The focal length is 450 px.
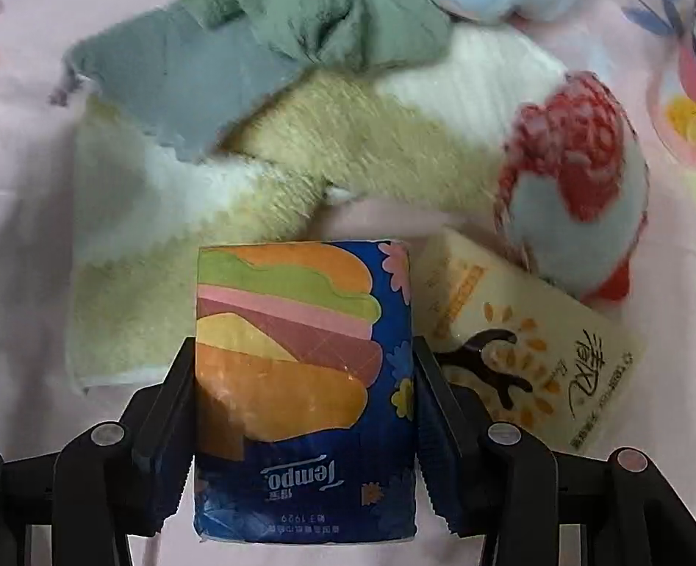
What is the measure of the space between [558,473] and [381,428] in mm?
41

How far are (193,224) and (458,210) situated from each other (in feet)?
0.29

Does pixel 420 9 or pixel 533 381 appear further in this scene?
pixel 420 9

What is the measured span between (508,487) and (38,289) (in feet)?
0.63

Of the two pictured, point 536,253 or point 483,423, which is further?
point 536,253

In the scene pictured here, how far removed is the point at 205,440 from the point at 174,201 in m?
0.09

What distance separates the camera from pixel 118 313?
0.15m

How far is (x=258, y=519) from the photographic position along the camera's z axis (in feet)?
0.30

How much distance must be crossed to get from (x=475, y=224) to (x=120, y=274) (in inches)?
5.08

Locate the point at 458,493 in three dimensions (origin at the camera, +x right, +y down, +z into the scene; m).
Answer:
(0.020, 0.037, 0.073)

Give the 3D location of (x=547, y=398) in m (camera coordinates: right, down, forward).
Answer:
(0.052, 0.031, 0.108)

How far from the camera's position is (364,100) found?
14.2 cm

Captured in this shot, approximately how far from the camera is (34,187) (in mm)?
183

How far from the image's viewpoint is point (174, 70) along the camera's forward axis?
0.478ft

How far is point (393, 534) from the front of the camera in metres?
0.09

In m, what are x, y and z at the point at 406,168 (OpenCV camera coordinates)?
(0.019, -0.036, 0.140)

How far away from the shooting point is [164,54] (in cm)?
14.5

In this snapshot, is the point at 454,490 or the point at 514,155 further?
the point at 514,155

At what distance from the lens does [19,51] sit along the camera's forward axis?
0.713ft

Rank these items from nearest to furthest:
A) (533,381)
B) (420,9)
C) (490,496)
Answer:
(490,496)
(533,381)
(420,9)

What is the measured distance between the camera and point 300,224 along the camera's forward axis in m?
0.14

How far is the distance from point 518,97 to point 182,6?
13.4 cm

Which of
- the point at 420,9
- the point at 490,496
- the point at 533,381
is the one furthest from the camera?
the point at 420,9
